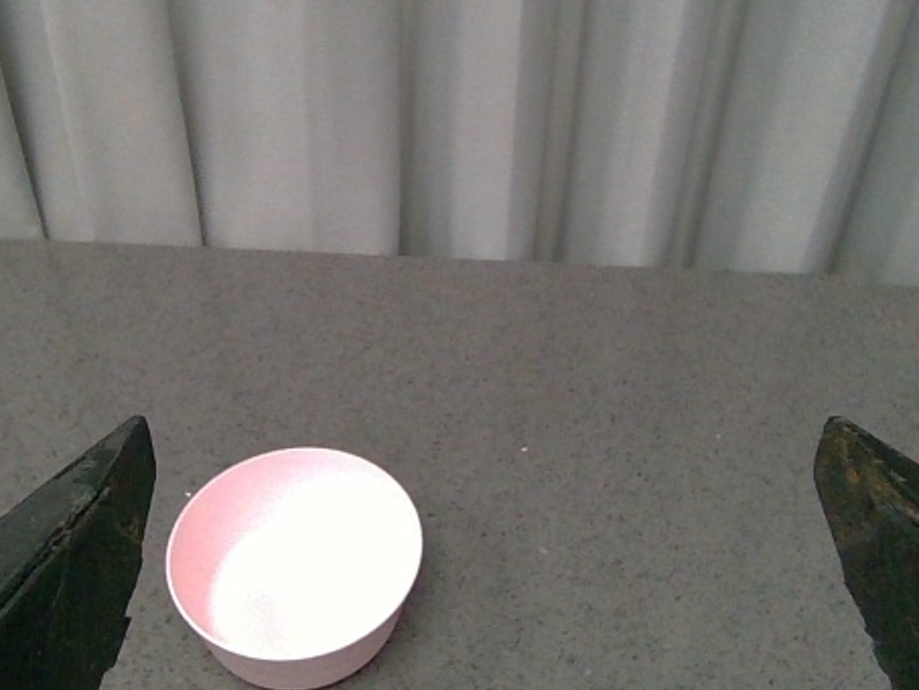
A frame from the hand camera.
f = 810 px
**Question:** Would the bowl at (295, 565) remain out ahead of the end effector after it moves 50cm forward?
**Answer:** no

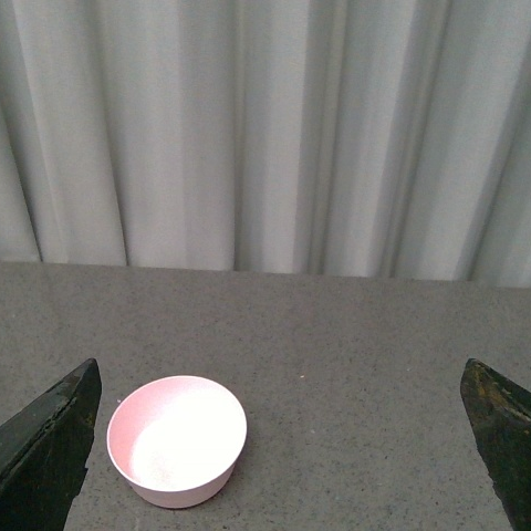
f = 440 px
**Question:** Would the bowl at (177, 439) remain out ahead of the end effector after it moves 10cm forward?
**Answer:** yes

